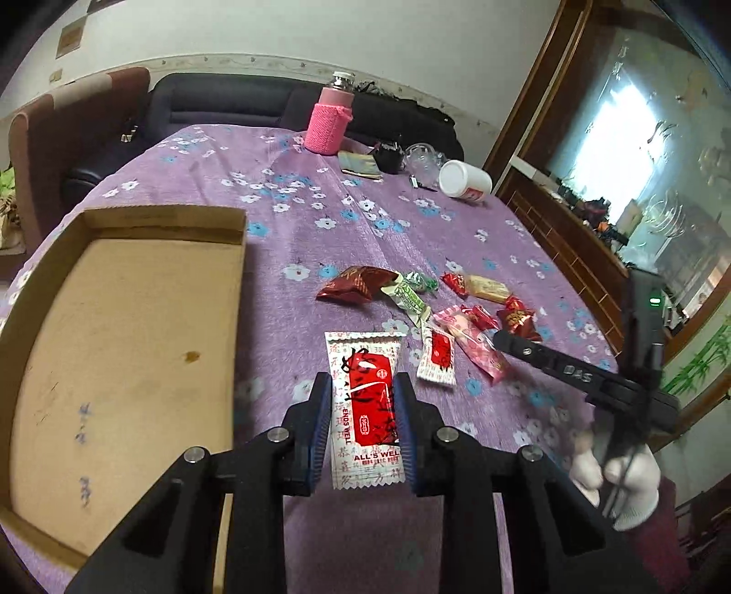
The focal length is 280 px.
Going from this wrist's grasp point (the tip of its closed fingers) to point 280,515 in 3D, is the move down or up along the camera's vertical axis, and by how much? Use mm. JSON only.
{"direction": "down", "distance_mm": 17}

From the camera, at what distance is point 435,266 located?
353 millimetres

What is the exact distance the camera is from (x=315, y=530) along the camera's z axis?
124mm

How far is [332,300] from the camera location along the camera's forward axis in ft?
0.842

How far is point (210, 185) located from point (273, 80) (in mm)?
1280

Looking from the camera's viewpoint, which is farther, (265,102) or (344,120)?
(265,102)

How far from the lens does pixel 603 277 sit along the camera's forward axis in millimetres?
763

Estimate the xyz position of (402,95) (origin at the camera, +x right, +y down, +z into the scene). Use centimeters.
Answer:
(23.4, -127.8, 132.8)

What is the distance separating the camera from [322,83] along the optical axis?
1.190 meters

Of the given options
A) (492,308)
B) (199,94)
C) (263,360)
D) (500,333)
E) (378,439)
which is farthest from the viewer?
(199,94)

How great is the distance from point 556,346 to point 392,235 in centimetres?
28.3

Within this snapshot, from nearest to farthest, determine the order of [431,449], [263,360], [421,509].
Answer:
1. [431,449]
2. [421,509]
3. [263,360]

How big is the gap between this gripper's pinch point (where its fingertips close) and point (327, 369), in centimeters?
8.2

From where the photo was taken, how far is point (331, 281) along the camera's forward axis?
0.259 m

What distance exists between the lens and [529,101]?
1122mm

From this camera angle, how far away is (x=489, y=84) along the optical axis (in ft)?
4.155

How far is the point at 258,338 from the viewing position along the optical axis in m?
0.204

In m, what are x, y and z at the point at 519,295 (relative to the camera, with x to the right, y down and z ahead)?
(0.239, -0.018, 0.383)

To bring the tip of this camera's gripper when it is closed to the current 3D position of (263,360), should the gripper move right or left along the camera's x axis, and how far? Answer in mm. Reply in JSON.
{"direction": "left", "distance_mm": 72}

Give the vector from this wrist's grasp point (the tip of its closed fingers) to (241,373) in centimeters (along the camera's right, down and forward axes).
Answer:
(-8.4, 1.1, 4.8)

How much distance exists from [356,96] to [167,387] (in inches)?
62.78

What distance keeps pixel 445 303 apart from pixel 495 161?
1628 mm

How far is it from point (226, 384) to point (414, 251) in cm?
26.8

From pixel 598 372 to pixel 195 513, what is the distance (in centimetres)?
20.9

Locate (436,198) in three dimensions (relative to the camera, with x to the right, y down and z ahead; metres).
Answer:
(0.150, -0.224, 0.536)

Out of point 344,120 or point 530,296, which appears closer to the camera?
point 530,296

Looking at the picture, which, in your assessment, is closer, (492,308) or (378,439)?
(378,439)
